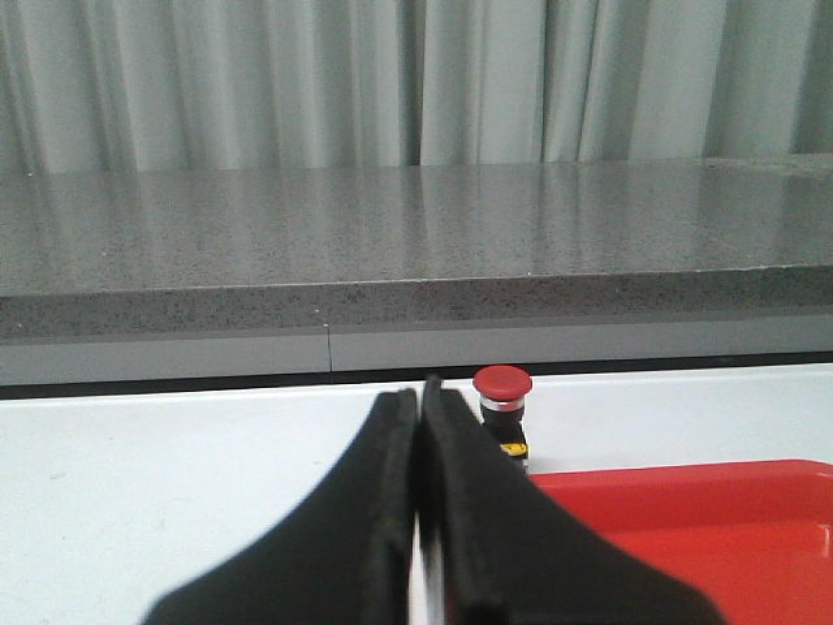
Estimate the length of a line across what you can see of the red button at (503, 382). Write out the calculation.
Real size ≈ 3.7 cm
Opposite edges: (474, 382), (531, 382)
Apparent size = 531 - 474 = 57 px
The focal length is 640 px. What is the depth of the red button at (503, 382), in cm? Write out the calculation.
Distance = focal length * real size / apparent size = 640 * 3.7 / 57 = 41.5 cm
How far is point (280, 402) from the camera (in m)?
0.55
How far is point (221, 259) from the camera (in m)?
0.62
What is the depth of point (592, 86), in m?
1.03
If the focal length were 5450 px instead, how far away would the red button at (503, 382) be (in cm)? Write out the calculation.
Distance = focal length * real size / apparent size = 5450 * 3.7 / 57 = 353.8 cm
